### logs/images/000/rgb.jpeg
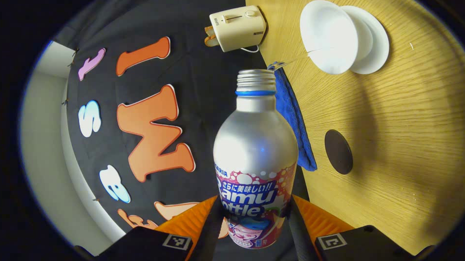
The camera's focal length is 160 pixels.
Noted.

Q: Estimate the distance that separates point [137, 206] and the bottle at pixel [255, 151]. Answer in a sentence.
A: The direct distance between point [137, 206] and the bottle at pixel [255, 151] works out to 795 mm.
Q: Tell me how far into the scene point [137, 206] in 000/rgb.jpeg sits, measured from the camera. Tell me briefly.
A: From the lens, point [137, 206] in 000/rgb.jpeg is about 573 mm away.
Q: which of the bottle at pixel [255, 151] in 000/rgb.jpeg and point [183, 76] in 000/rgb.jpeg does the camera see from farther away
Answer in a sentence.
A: As for the bottle at pixel [255, 151] in 000/rgb.jpeg and point [183, 76] in 000/rgb.jpeg, the farther away is point [183, 76] in 000/rgb.jpeg.
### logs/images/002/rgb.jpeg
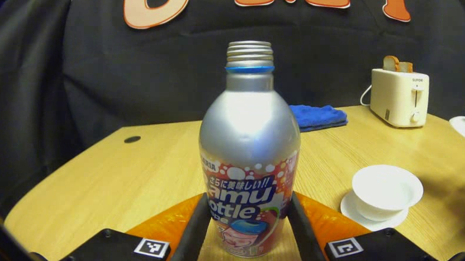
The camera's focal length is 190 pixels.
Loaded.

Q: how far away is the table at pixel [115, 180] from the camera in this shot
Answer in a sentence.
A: The distance from the camera to the table at pixel [115, 180] comes out to 286 mm.
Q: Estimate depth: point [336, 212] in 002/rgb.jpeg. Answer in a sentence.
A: The distance from the camera to point [336, 212] in 002/rgb.jpeg is 98 mm.
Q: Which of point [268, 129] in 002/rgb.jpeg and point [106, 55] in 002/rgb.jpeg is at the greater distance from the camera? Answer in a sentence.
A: Comparing point [106, 55] in 002/rgb.jpeg and point [268, 129] in 002/rgb.jpeg, the more distant object is point [106, 55] in 002/rgb.jpeg.
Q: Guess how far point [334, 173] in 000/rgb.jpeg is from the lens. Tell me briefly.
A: The camera is separated from point [334, 173] in 000/rgb.jpeg by 280 mm.
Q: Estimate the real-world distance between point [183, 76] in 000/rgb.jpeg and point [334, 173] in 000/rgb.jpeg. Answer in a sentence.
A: A straight line from point [183, 76] in 000/rgb.jpeg to point [334, 173] in 000/rgb.jpeg would be 590 mm long.
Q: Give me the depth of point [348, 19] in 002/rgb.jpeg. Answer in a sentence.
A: The distance from the camera to point [348, 19] in 002/rgb.jpeg comes out to 388 mm.
